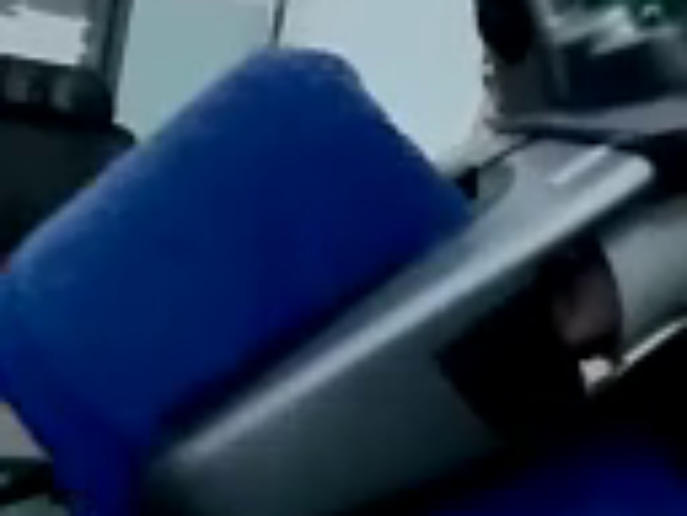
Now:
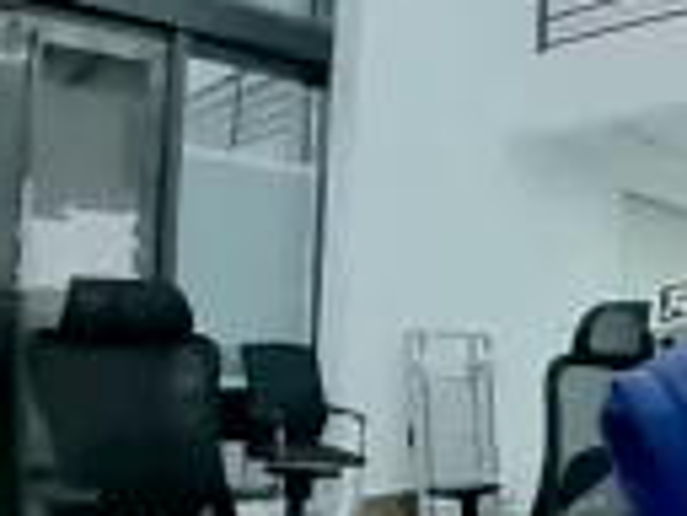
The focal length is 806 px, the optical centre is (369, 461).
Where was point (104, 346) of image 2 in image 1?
[29, 125]
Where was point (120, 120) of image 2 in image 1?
out of view
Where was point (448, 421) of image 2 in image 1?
hidden
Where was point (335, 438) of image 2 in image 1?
hidden
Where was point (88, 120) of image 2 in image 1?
out of view
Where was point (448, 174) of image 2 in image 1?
[407, 27]
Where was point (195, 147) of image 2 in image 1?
out of view
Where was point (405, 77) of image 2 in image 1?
out of view
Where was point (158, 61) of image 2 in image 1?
out of view
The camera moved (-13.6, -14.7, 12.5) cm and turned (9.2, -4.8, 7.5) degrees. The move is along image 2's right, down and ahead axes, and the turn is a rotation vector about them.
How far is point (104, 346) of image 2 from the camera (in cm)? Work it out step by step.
Match in image 1: (29, 125)
Lens distortion: too large to triangulate
Estimated depth: about 192.2 cm
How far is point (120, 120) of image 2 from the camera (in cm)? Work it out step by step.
Match in image 1: out of view, so can't triangulate
Estimated depth: about 354.0 cm
